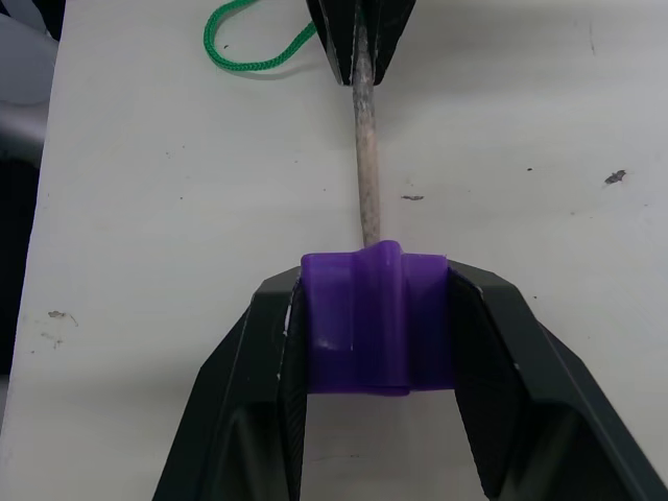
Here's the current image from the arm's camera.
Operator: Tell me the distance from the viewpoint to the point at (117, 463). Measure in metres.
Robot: 0.092 m
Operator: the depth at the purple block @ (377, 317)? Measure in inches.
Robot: 3.0 in
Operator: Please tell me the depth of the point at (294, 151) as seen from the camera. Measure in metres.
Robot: 0.115 m
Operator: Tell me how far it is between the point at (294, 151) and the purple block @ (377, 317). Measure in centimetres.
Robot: 5.9 cm
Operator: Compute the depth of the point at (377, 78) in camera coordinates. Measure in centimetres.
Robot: 9.6 cm
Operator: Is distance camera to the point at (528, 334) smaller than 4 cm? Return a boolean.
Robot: False
